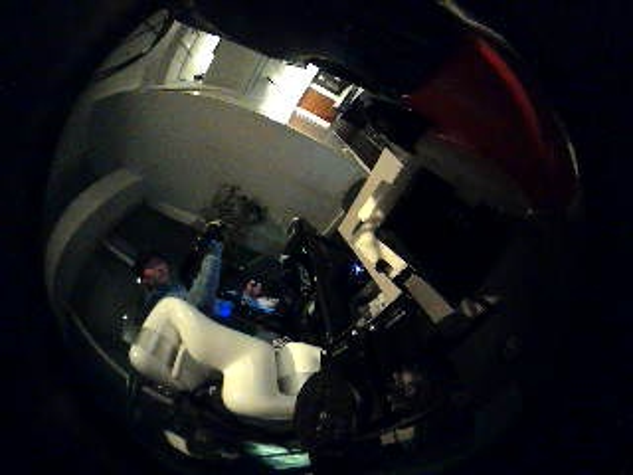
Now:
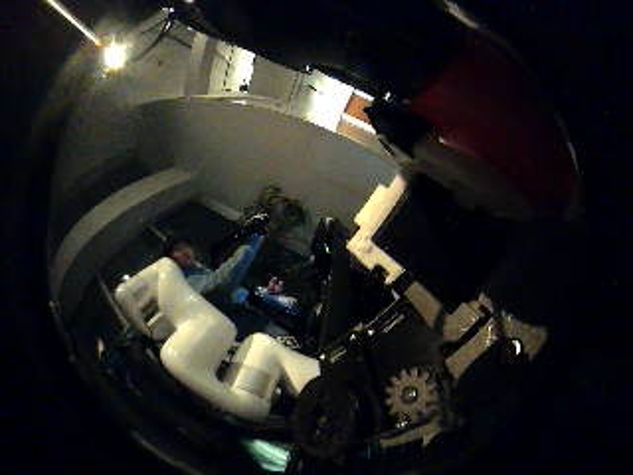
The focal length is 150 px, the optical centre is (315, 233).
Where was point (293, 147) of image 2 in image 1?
[252, 144]
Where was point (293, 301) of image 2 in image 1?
[277, 302]
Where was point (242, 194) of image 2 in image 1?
[196, 195]
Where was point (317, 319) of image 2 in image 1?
[313, 317]
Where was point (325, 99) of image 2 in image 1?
[280, 92]
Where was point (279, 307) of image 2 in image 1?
[266, 311]
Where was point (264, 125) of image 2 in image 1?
[221, 120]
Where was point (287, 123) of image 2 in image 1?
[244, 117]
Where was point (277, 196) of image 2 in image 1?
[235, 196]
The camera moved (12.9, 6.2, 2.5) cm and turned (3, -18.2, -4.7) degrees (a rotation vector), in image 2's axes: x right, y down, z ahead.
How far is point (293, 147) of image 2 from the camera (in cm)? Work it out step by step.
In image 1: (252, 144)
Lens distortion: too large to triangulate
Depth by eye ≈ 164.9 cm
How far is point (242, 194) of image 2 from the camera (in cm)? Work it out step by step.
In image 1: (196, 195)
Lens distortion: too large to triangulate
Depth by eye ≈ 227.6 cm
